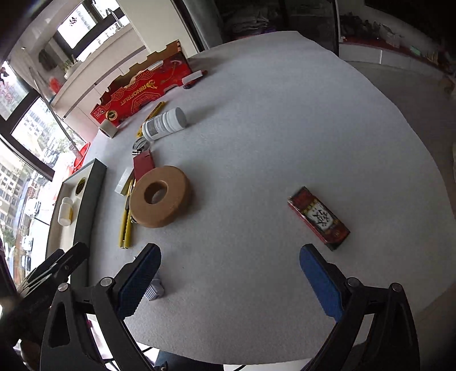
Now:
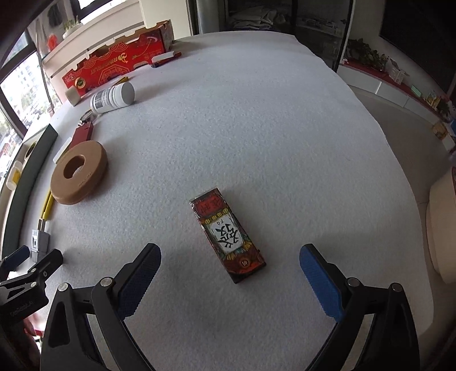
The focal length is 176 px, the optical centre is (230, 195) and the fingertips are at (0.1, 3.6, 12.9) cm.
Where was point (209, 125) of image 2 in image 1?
[274, 135]
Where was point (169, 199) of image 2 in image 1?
[267, 202]
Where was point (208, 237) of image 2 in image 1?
[309, 222]
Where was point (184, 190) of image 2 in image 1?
[276, 193]
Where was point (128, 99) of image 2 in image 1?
[183, 122]
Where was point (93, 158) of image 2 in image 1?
[176, 181]
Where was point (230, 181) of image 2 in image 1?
[310, 178]
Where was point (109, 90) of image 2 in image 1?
[160, 116]
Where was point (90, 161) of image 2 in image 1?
[174, 184]
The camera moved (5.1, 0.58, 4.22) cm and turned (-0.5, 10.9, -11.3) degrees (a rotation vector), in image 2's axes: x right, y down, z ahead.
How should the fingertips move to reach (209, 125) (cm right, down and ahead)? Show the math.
Match in image 1: (274, 135)
Lens distortion: too large to triangulate
Depth by eye ~ 17.5 cm
Right of the camera ~ -2.1 cm
Down from the camera ~ -7.4 cm
Offset = (right, down, depth) - fingertips = (-2.1, -7.4, 17.5) - (0.1, 3.6, 12.9) = (-2.2, -11.0, 4.6) cm
Between the fingers? no
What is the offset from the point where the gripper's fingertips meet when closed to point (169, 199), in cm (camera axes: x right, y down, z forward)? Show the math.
Match in image 1: (267, 202)
Lens distortion: small
With the camera's turn undone = (267, 202) rotated by (0.5, -10.9, 11.3) degrees = (231, 204)
Disparity in x = 231 - 169 = 62 px
Pixels from centre = 231 - 230 = 1 px
Depth = (focal length * move right - pixels from centre * move ahead) / disparity = (176 * 5.1 - 1 * 4.22) / 62 = (897.6 - 4.22) / 62 = 893.38 / 62 = 14.4 cm
Right of the camera ~ -5.2 cm
Down from the camera ~ 0.4 cm
Offset = (right, down, depth) - fingertips = (-5.2, 0.4, 14.4) - (0.1, 3.6, 12.9) = (-5.3, -3.2, 1.5) cm
Between the fingers? no
